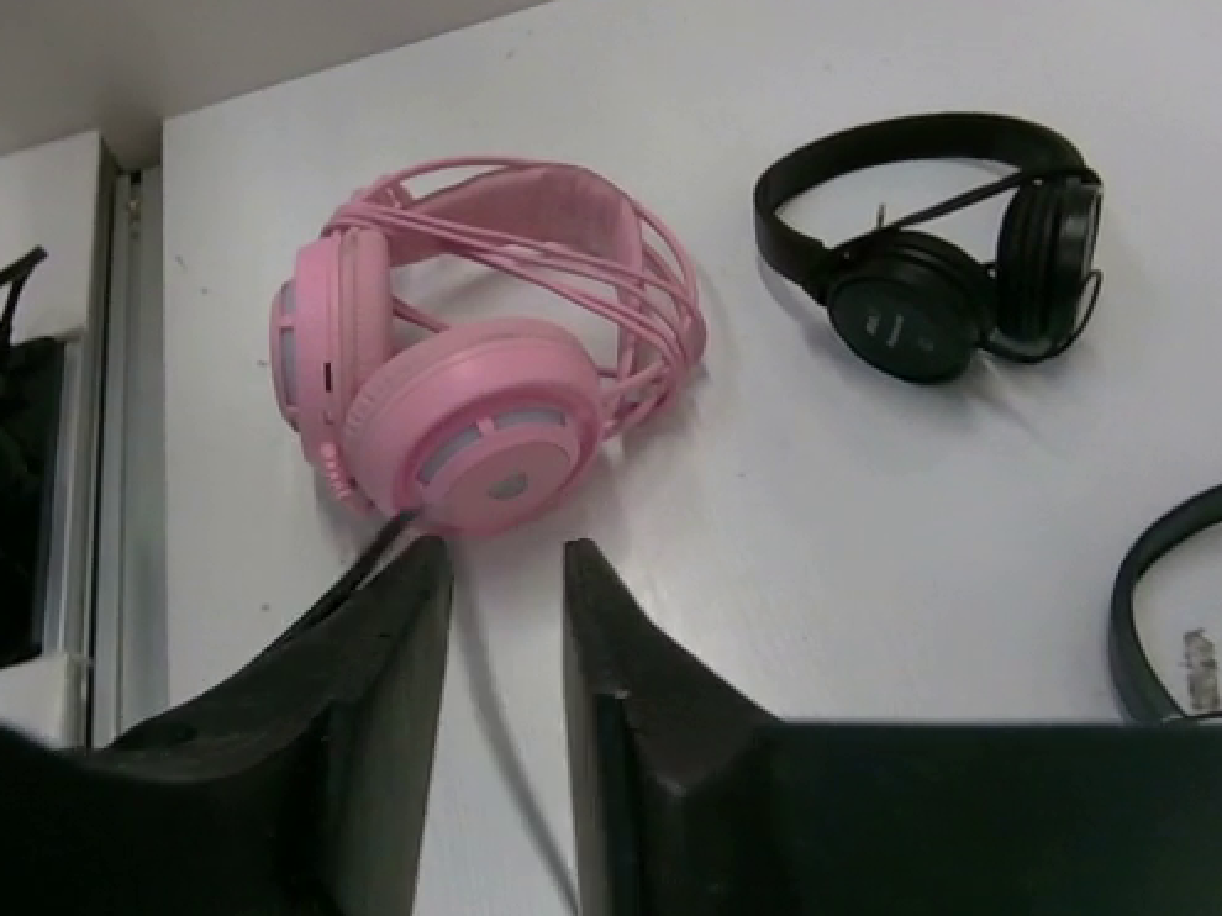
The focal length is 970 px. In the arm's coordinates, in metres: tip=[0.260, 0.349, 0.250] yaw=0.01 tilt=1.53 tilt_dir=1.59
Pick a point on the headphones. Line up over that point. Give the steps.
Headphones: pixel (465, 428)
Going straight down, the gripper lands at: (630, 901)
Offset right in the picture ~ -0.046 m
Offset up in the picture ~ 0.143 m
Picture right, in the arm's axes = (cos(yaw), sin(yaw)) = (cos(0.01), sin(0.01)) = (1.000, 0.010)
Picture up, in the arm's axes = (-sin(yaw), cos(yaw)) = (-0.010, 1.000)
Move = offset right * picture right + offset up * picture up = -0.046 * (1.000, 0.010) + 0.143 * (-0.010, 1.000) = (-0.047, 0.143) m
New position = tip + move = (0.260, 0.349) + (-0.047, 0.143) = (0.213, 0.492) m
Length of the move = sqrt((-0.047)**2 + 0.143**2) = 0.151 m
Lined up before moving (within 0.02 m)? 0.151 >= 0.02, so no
